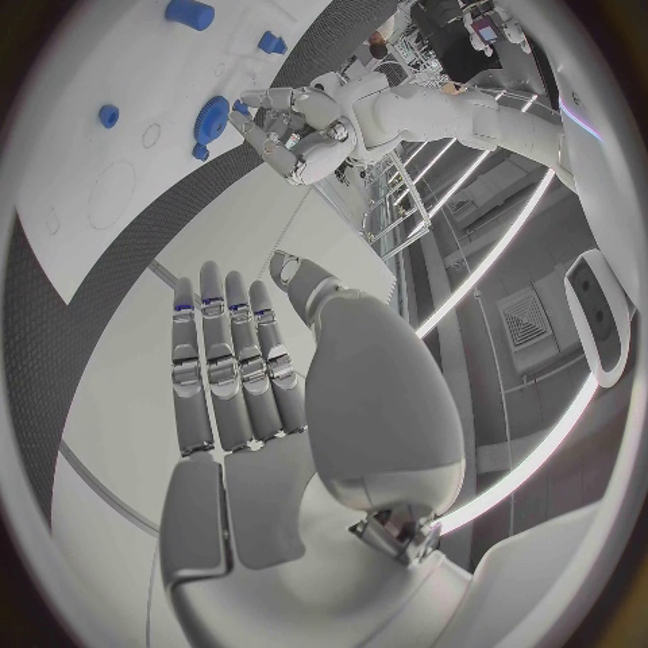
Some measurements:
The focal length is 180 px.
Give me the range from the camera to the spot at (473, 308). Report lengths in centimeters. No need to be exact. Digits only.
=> 164
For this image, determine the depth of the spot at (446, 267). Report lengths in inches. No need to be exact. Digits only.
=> 78
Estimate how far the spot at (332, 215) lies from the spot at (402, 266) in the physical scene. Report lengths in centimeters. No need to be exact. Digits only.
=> 155
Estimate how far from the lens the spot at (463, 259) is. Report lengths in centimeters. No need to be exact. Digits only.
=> 173
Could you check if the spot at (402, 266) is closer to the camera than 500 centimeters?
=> Yes
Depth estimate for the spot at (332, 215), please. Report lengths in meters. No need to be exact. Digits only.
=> 1.06
